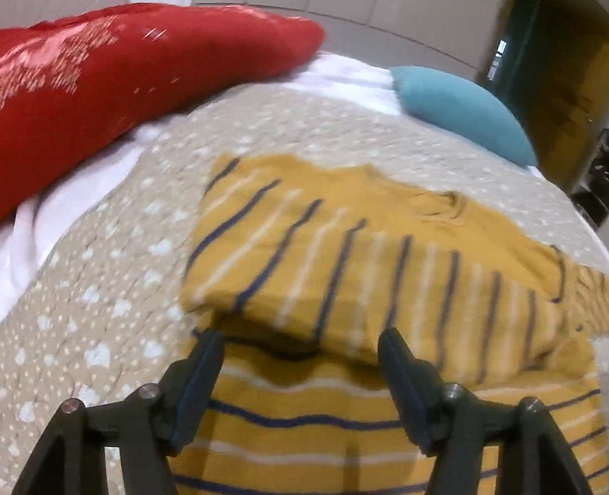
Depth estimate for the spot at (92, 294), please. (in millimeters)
154

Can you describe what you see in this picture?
A mustard top with navy and white stripes lies partly folded on a beige surface with a pale floral pattern, with a red cushion and a teal cushion behind it and two black gripper fingers in the foreground.

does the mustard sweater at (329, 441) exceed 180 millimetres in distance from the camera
No

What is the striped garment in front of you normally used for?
Wearing on the upper body

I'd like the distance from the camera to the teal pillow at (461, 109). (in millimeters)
571

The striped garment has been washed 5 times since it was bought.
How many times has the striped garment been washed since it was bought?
5 times

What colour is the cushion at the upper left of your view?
The cushion at the upper left is red.

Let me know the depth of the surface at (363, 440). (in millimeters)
124

